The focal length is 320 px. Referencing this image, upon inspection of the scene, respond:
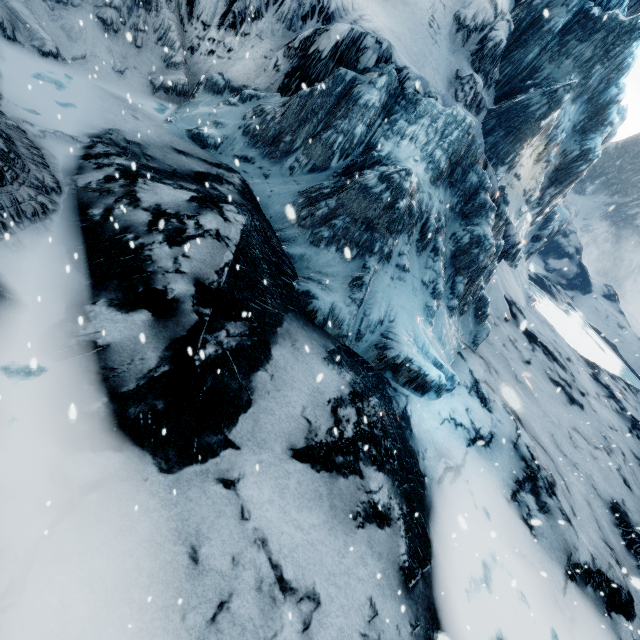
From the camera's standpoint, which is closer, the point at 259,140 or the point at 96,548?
the point at 96,548

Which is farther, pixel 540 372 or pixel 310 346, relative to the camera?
pixel 540 372

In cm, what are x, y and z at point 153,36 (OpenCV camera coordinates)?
(-516, -878, 991)

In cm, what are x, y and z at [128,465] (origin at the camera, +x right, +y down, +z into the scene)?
(-245, 186, 409)

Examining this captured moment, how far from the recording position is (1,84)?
673 centimetres

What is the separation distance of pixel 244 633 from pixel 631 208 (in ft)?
362

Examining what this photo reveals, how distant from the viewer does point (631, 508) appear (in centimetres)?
1178

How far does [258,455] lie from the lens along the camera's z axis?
479 cm

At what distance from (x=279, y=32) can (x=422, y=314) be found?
36.7ft

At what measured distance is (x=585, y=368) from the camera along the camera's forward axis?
21.7 meters

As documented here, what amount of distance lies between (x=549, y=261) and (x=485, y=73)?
3925cm

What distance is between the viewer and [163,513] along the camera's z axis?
3975 millimetres

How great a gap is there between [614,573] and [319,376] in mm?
10071

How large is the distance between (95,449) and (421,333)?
26.2 feet

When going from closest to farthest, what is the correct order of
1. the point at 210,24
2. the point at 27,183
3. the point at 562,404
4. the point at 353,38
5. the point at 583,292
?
the point at 27,183 < the point at 353,38 < the point at 210,24 < the point at 562,404 < the point at 583,292

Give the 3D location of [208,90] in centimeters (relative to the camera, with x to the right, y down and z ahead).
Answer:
(-372, -766, 1068)

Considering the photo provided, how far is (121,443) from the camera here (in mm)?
4172

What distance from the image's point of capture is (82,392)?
4.30 m

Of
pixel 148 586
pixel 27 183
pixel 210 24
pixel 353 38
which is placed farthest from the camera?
pixel 210 24

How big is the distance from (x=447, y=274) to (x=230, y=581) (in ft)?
33.8

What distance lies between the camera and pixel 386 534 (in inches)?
204

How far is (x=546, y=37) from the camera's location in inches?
755

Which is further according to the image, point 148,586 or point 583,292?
point 583,292
